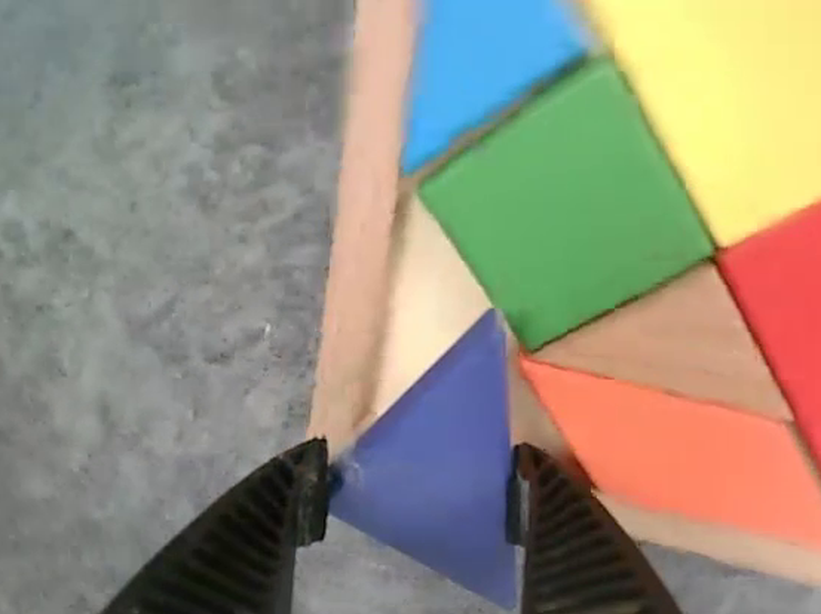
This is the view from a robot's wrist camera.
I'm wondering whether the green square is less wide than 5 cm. Yes
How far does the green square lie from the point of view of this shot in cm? 11.0 cm
